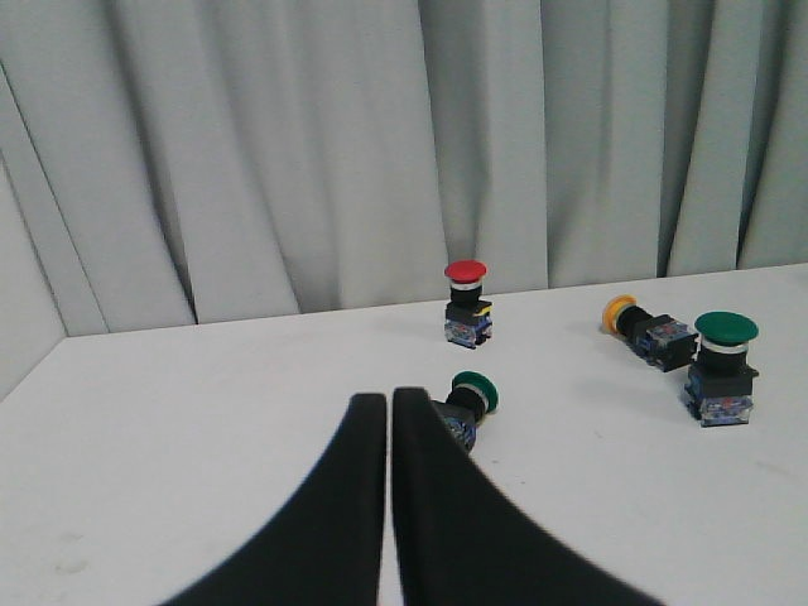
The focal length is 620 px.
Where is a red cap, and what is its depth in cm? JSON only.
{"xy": [463, 272], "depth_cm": 56.0}
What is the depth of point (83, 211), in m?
0.62
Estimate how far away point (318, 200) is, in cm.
64.5
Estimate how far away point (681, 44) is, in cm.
58.8
